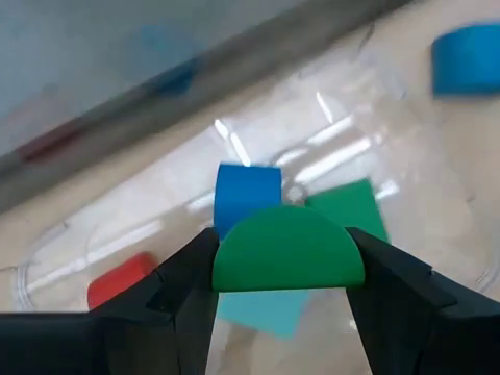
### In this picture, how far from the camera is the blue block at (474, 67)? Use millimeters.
The depth is 164 millimeters.

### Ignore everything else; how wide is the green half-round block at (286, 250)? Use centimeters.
It measures about 2 centimeters.

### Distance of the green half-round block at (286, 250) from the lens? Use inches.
Close to 3 inches.

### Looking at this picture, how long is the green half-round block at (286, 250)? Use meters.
It's 0.03 meters long.

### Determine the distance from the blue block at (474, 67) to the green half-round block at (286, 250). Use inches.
Straight line: 6 inches.

